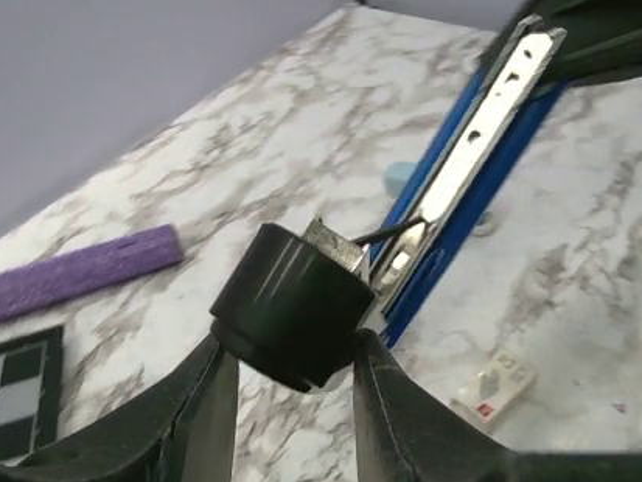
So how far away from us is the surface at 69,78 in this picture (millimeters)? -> 669 mm
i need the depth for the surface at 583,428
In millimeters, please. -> 388 mm
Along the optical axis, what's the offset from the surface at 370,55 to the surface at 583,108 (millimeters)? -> -168 mm
